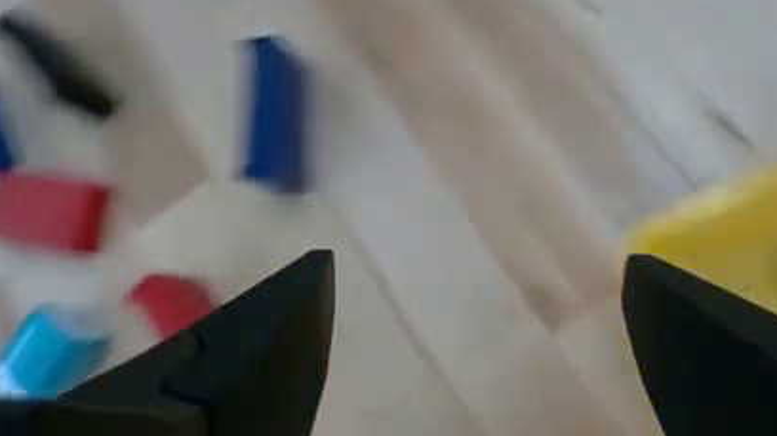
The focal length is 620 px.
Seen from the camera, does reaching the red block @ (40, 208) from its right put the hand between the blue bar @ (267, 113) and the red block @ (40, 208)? yes
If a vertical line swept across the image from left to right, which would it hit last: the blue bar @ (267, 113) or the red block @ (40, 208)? the blue bar
